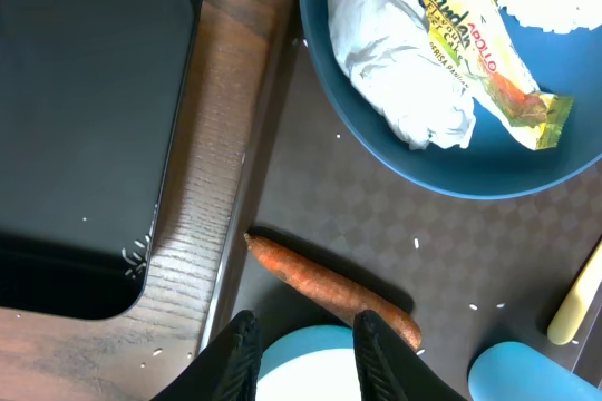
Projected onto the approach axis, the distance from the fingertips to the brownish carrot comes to 10.1 cm.
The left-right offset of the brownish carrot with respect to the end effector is 2.2 cm right.
